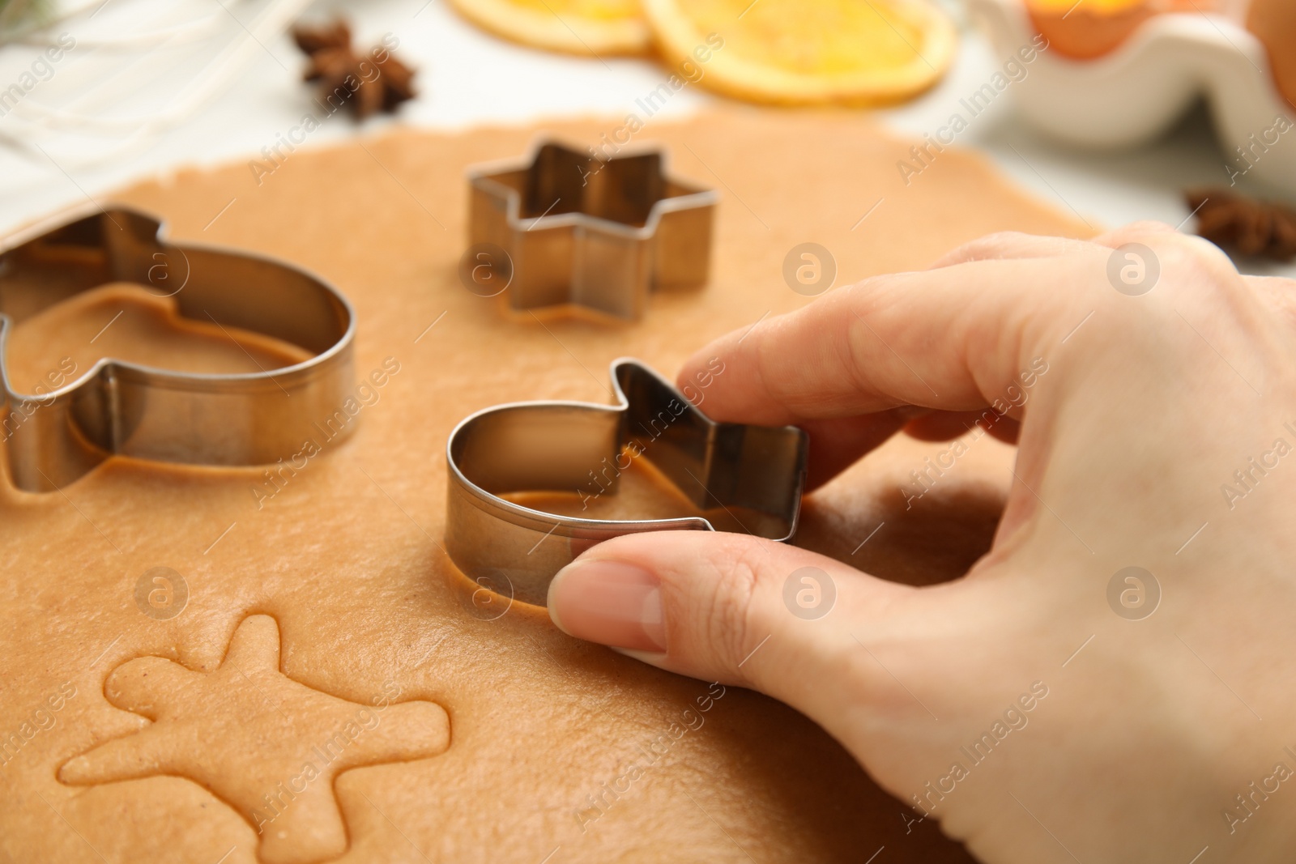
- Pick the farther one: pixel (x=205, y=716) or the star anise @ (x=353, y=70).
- The star anise @ (x=353, y=70)
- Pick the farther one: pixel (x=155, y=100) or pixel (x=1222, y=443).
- Pixel (x=155, y=100)
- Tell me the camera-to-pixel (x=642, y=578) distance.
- 19.5 cm
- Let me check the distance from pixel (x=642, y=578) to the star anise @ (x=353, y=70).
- 17.6 cm
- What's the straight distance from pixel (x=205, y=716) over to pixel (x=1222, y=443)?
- 11.5 cm
